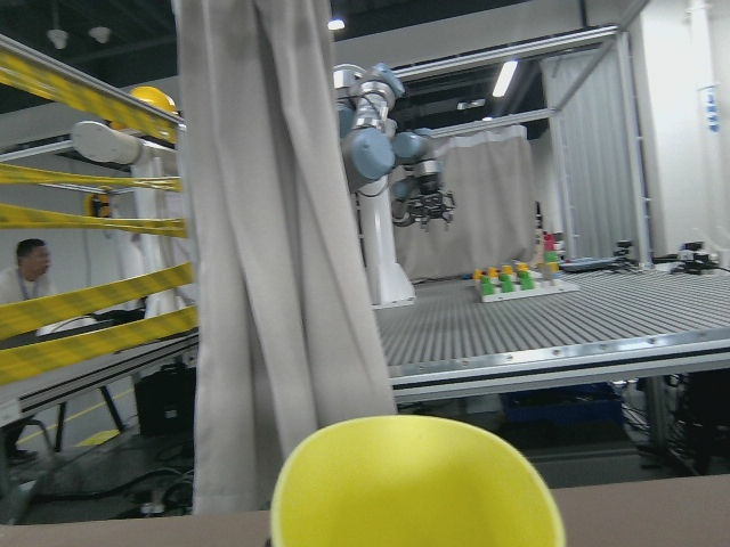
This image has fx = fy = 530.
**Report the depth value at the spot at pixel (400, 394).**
Approx. 0.975 m

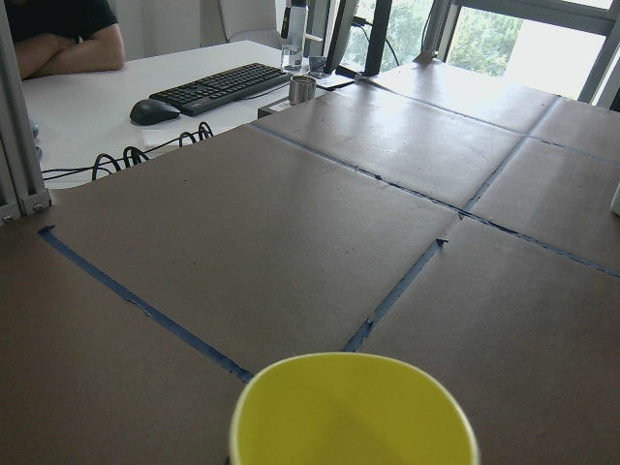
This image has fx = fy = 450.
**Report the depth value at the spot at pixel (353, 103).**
Approx. 0.956 m

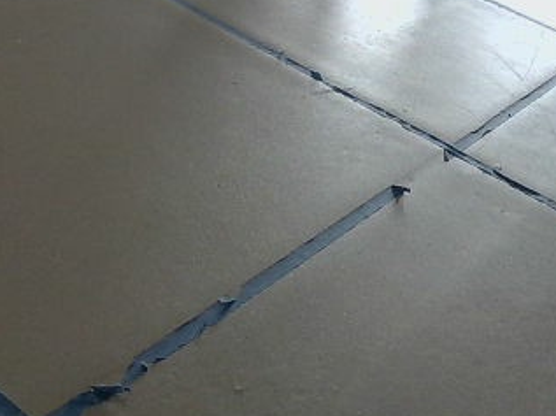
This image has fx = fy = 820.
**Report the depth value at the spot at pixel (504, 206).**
Approx. 0.577 m

